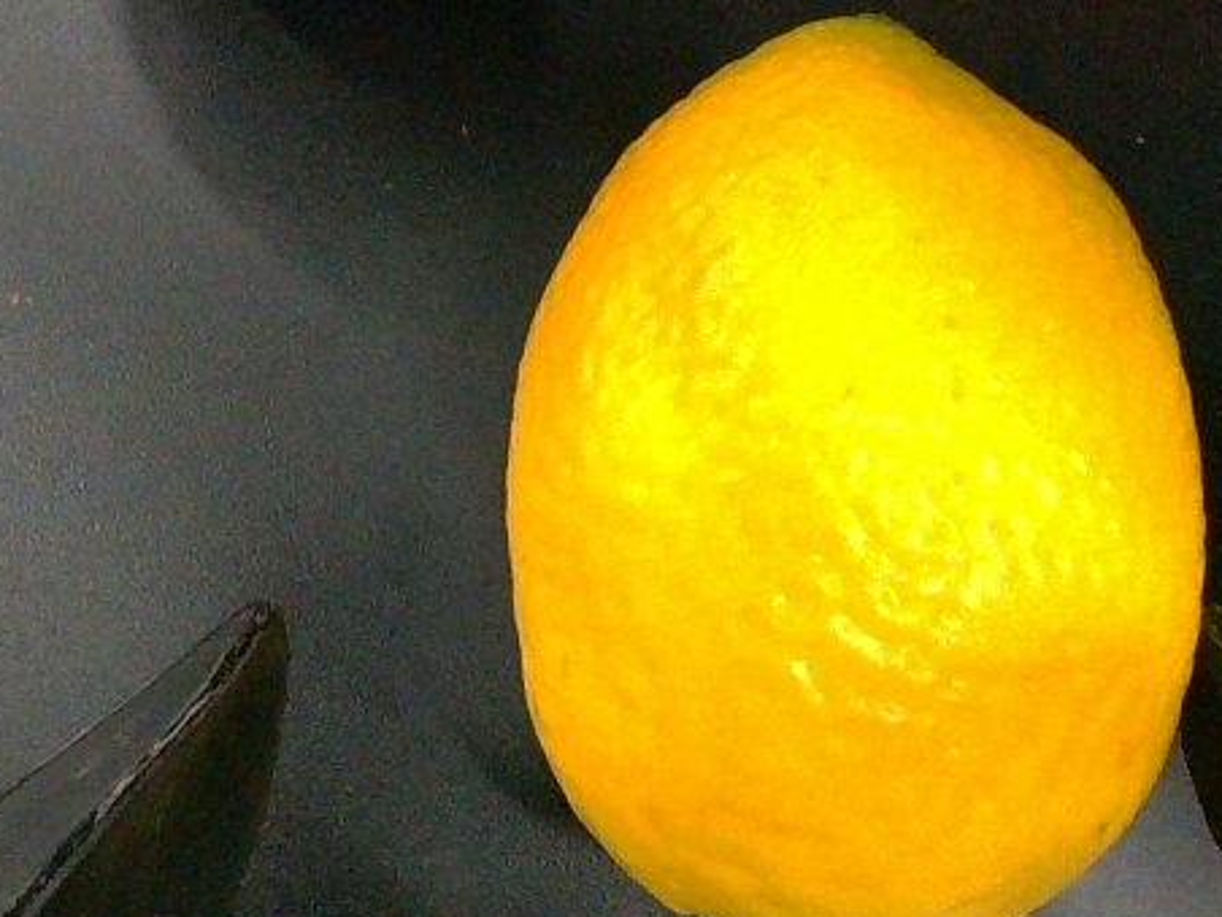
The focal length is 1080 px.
Tell me the distance between the black shelf @ 9,282 and the lemon @ 861,523.
A: 12.8 cm
B: 6.5 cm
Answer: A
will need to grip the lemon @ 861,523, how wide is it
A: 6.5 cm
B: 2.1 cm
C: 4.5 cm
D: 3.1 cm
Answer: A
Depth reading at the lemon @ 861,523?
A: 11.2 cm
B: 7.8 cm
Answer: B
